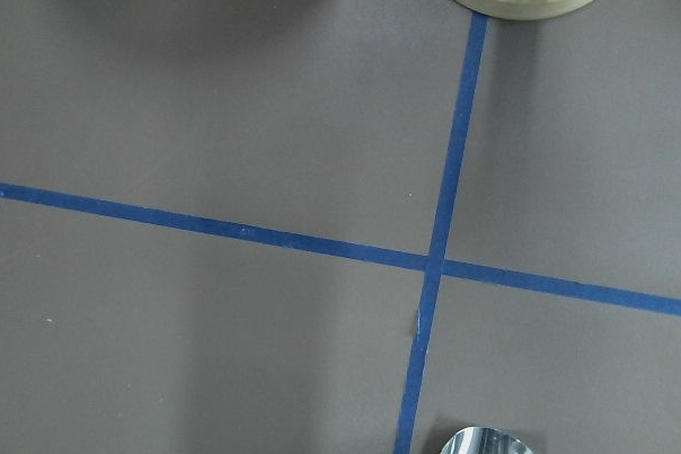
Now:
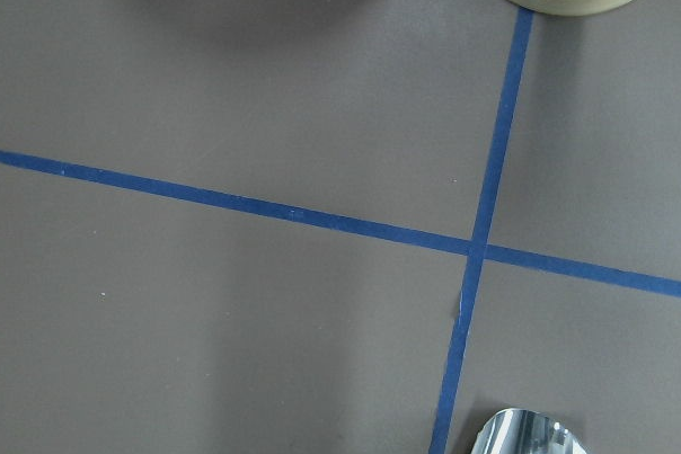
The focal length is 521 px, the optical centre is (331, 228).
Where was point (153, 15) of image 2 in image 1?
[91, 25]
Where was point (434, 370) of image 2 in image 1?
[393, 389]
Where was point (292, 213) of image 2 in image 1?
[243, 231]
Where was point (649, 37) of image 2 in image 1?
[607, 41]
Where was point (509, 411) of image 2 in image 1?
[469, 430]
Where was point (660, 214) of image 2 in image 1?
[619, 225]
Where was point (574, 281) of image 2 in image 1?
[533, 295]
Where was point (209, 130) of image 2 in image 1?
[153, 146]
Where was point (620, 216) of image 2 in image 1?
[579, 228]
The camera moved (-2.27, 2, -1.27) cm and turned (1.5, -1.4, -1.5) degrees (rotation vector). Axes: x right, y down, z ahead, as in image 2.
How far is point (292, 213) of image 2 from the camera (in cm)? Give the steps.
In image 1: (243, 231)
Lens distortion: small
Without the rotation = (243, 231) rotated by (-1.5, 1.4, 1.5) degrees = (256, 242)
Parallax in x = 256 - 292 = -36 px
Pixels from centre = 256 - 331 = -75 px
Depth = (focal length * move right - pixels from centre * move ahead) / parallax = (521 * (-2.27) - (-75) * (-1.27)) / (-36) = (-1182.67 - 95.25) / (-36) = -1277.92 / (-36) = 35.5 cm
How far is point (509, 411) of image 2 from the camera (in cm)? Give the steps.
In image 1: (469, 430)
Lens distortion: small
Without the rotation = (469, 430) rotated by (-1.5, 1.4, 1.5) degrees = (479, 451)
Parallax in y = 451 - 411 = 40 px
Pixels from centre = 451 - 228 = 223 px
Depth = (focal length * move down - pixels from centre * move ahead) / parallax = (521 * 2 - 223 * (-1.27)) / 40 = (1042 - (-283.21)) / 40 = 1325.21 / 40 = 33.1 cm
